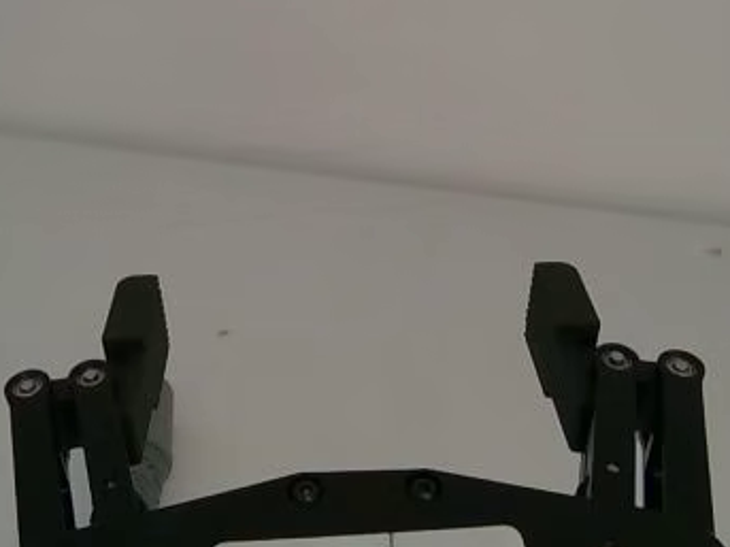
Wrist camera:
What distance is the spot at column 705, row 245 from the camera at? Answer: 46.2 cm
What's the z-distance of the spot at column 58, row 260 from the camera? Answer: 40.8 cm
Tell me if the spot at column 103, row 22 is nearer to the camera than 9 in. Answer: no
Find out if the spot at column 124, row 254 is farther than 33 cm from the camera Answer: yes
